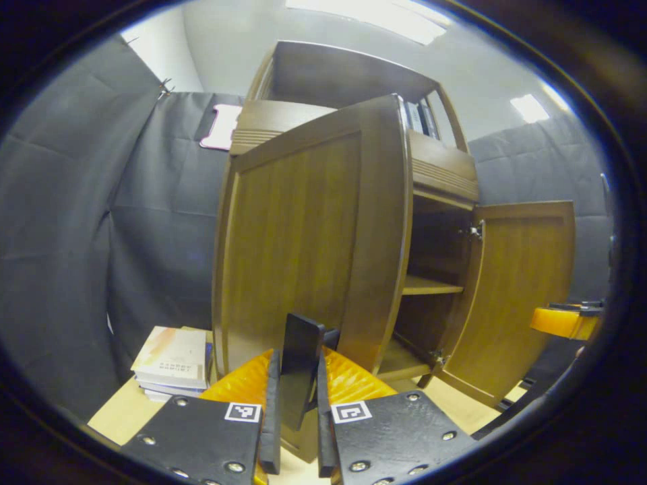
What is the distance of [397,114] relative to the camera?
12.0cm

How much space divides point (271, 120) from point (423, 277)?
0.628 meters

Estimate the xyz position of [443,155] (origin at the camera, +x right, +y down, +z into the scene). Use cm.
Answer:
(29.6, -23.3, 41.7)

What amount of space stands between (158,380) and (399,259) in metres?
0.507

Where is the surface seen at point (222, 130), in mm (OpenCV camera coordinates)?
(-472, -634, 834)

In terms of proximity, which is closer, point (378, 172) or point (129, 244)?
point (378, 172)

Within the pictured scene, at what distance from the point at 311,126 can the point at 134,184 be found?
0.904 meters

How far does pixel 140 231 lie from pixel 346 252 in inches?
34.88

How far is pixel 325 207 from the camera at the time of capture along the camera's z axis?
0.157 meters

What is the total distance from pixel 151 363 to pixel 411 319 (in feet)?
2.554

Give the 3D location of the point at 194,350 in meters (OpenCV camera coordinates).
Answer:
(-0.322, 0.322, 0.415)

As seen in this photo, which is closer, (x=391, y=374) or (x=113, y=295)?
(x=391, y=374)

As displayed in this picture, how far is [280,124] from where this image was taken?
0.335 metres

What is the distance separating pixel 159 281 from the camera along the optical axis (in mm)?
664

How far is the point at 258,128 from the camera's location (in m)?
0.327

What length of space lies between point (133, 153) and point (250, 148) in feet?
2.697

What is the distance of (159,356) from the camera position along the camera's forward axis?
0.327 m

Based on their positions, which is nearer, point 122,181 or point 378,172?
point 378,172

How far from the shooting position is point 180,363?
0.334 meters

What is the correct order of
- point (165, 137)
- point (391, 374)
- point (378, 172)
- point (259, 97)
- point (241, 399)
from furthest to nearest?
point (165, 137), point (391, 374), point (259, 97), point (378, 172), point (241, 399)

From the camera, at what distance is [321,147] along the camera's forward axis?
0.535ft

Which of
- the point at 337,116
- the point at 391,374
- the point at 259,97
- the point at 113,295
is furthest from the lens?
the point at 113,295

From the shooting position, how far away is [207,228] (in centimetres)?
78.6
